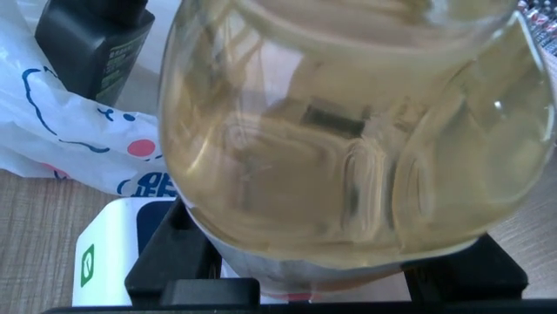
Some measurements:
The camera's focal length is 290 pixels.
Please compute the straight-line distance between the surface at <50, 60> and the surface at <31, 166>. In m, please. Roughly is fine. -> 0.06
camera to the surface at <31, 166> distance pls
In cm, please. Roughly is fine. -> 17
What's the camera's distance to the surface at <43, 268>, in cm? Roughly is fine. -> 15
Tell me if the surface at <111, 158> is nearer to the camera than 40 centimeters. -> Yep.
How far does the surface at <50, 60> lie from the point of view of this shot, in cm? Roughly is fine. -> 15
